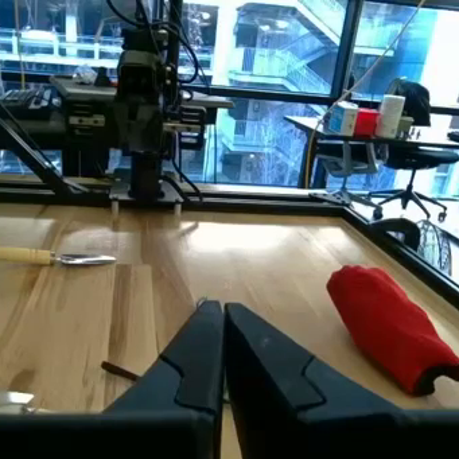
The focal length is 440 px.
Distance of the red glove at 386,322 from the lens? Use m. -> The red glove at 386,322 appears at a camera distance of 0.391 m.
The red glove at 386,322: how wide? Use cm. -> To fit around the red glove at 386,322, the fingers should spread 6.2 cm.
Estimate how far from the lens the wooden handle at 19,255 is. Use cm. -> The distance between the lens and the wooden handle at 19,255 is 53.3 cm.
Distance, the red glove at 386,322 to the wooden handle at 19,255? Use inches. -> In the real scene, the red glove at 386,322 and the wooden handle at 19,255 are separated by 16.4 in, point to point.
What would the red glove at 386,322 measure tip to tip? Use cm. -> The actual length of the red glove at 386,322 is close to 13.0 cm.
